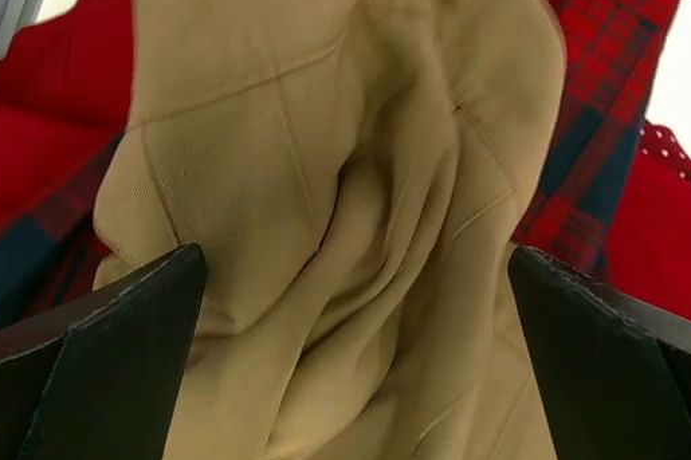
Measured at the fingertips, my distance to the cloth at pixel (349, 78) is 5 centimeters.
